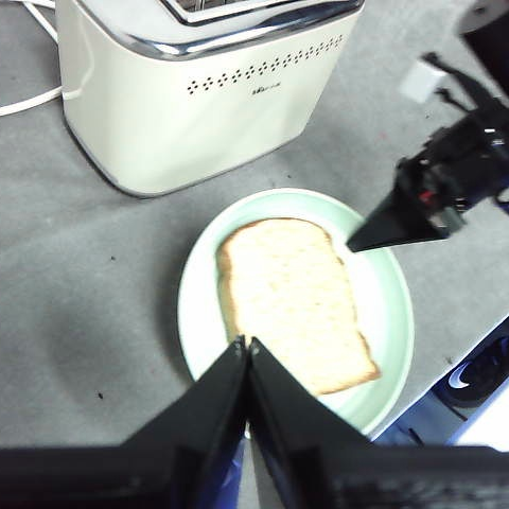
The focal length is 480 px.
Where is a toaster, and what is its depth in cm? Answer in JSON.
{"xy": [197, 95], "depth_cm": 36.8}
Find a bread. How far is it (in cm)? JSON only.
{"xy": [292, 298], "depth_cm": 40.4}
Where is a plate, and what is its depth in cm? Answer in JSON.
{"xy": [194, 319], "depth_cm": 38.7}
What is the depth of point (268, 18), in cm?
36.1
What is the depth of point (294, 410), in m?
0.089
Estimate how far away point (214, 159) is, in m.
0.463
